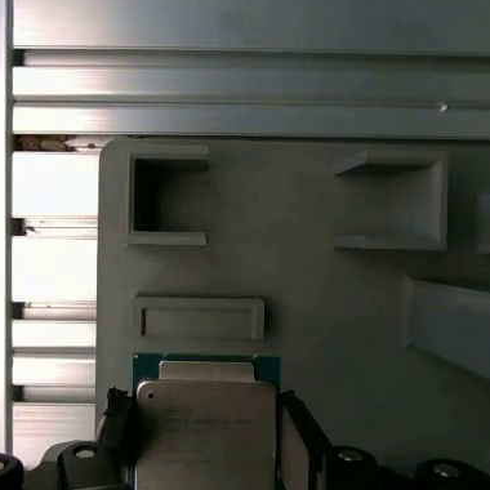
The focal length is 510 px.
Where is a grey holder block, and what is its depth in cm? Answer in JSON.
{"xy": [401, 185], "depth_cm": 22.5}
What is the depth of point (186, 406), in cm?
15.0
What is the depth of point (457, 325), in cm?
19.4
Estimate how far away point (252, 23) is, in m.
0.239
